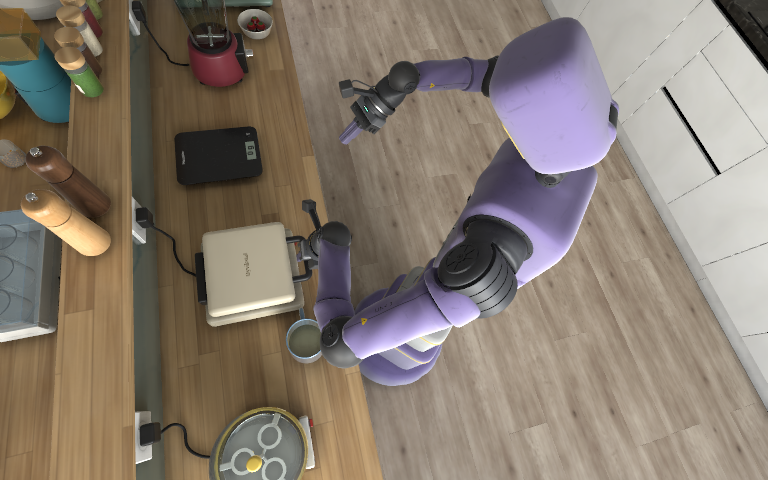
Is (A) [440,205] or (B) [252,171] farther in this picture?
(A) [440,205]

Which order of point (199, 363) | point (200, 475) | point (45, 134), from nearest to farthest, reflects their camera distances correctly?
point (200, 475) < point (199, 363) < point (45, 134)

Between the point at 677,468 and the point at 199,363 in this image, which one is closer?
the point at 199,363

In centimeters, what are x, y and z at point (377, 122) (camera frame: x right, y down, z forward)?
(-1.4, -24.6, 80.5)

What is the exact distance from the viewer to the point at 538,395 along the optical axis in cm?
185.6

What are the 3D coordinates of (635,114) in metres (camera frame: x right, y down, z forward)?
(1.581, -0.789, 2.415)

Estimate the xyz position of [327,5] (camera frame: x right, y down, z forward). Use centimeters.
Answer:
(-39.4, -163.5, 268.0)

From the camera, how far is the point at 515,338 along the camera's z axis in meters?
1.950

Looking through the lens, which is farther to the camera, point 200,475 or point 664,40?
point 664,40

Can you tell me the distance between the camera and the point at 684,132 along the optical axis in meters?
2.146

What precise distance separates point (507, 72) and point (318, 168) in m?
1.834

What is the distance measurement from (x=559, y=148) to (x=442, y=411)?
159.9 centimetres

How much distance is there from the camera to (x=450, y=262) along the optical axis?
1.784 feet

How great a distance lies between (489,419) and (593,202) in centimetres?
145.6

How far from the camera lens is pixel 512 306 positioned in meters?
2.016

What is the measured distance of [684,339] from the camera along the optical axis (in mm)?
2098

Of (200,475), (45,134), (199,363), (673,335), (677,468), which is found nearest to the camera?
(200,475)

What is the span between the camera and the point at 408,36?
2.686 metres

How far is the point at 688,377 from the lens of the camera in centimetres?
201.5

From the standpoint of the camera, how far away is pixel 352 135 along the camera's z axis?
842 mm

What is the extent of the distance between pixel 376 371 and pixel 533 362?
2.757 ft

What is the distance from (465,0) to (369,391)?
112.99 inches

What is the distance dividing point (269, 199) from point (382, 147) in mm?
1341
